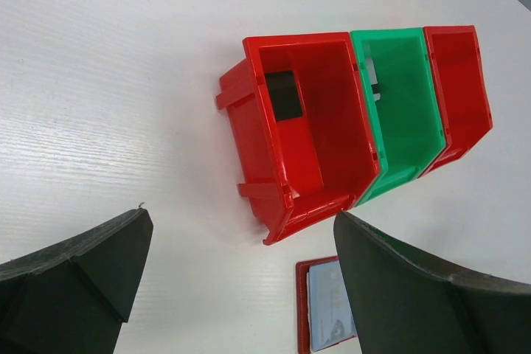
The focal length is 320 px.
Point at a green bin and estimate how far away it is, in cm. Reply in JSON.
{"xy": [391, 49], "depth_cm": 37.1}
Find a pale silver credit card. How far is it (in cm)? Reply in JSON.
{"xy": [332, 326], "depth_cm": 37.1}
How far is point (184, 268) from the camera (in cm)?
29.3
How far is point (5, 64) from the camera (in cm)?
23.2
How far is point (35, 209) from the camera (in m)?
0.24
